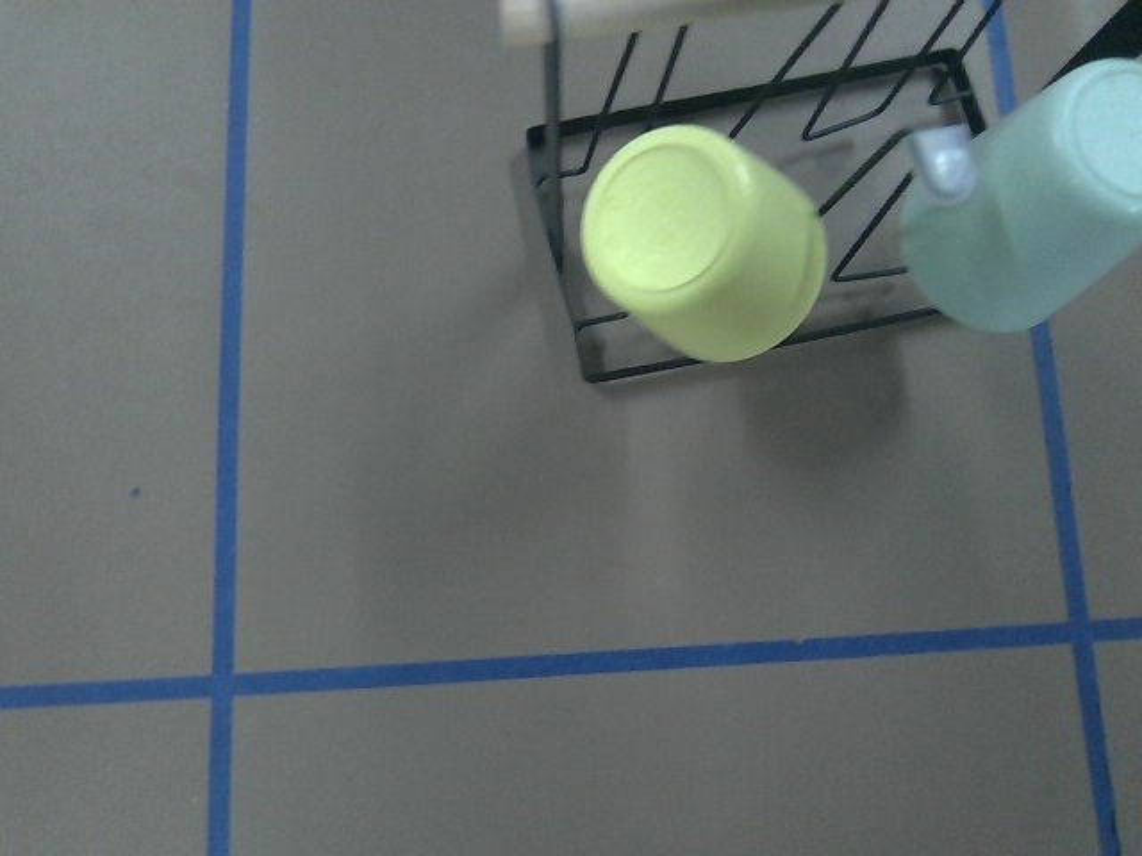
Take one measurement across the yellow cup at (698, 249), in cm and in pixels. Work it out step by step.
True span ≈ 6.2 cm
Endpoints: (642, 321), (765, 164)
Span in the image = √((765 − 642)² + (321 − 164)²) = 199 px
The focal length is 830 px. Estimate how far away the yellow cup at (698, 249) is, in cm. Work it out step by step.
Distance = focal length × true span / span in the image = 830 × 6.2 / 199 = 25.9 cm
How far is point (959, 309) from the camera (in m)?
0.336
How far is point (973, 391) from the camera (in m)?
0.411
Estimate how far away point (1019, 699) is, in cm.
38.8
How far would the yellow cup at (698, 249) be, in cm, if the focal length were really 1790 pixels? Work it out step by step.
Distance = focal length × true span / span in the image = 1790 × 6.2 / 199 = 55.8 cm
